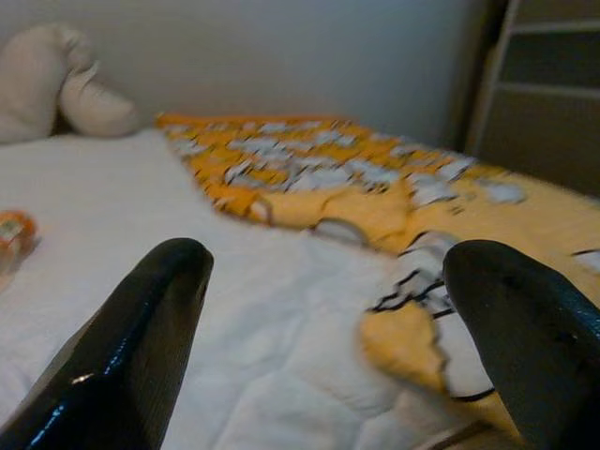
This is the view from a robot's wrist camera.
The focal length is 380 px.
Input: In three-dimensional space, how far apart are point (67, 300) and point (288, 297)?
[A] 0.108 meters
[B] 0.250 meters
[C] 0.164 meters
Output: [B]
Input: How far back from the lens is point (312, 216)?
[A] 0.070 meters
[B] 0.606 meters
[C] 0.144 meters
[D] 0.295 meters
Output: [B]
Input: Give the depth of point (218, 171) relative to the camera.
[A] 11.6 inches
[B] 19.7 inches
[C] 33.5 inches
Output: [C]
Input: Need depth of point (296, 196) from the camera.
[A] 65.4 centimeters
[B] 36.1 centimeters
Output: [A]
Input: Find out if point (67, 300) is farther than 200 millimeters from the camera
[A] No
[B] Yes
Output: [B]
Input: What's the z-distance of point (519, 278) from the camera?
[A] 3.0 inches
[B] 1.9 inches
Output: [A]
